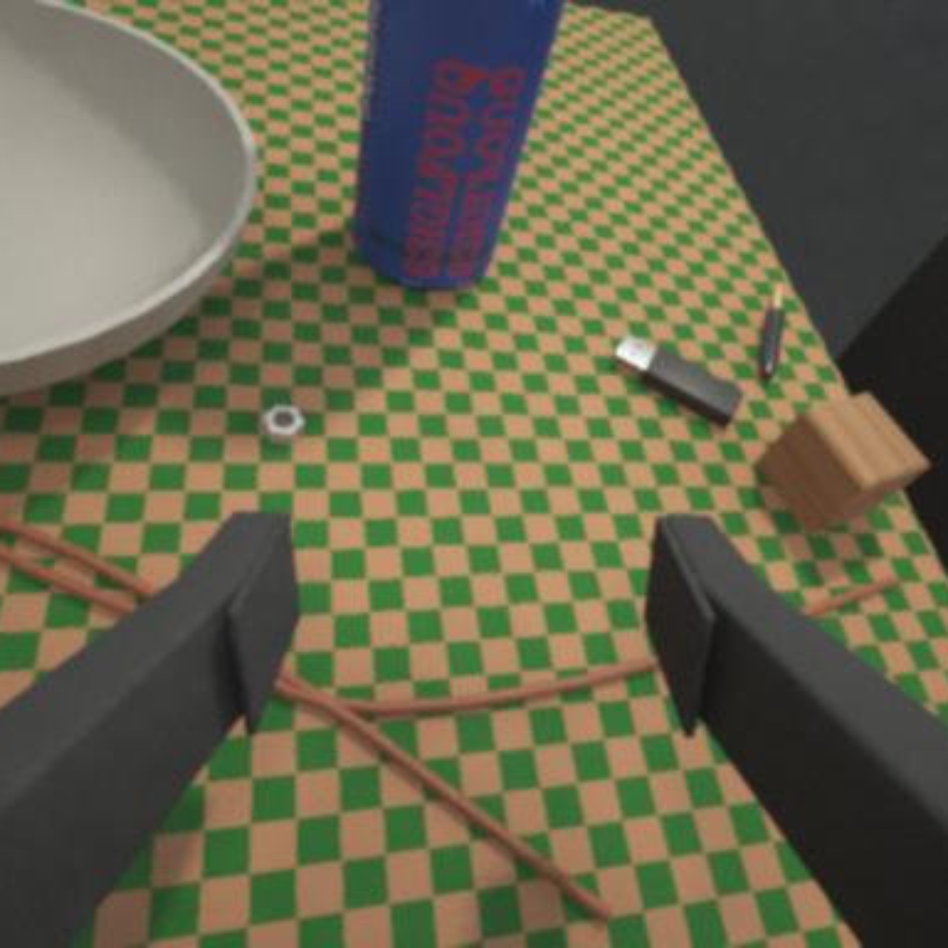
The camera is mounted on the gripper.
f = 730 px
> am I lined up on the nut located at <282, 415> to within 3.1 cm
no
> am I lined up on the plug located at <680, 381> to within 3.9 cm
no
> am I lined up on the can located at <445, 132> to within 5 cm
no
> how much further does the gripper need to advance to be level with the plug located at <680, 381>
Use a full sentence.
Counting only the direction the gripper points, the plug located at <680, 381> is ahead of the jaw tips by 122 mm.
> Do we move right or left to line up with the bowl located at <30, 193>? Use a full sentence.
Relative to the gripper, the bowl located at <30, 193> is on the left.
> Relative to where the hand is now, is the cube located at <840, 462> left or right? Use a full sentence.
In this image, the cube located at <840, 462> sits on the gripper's right.
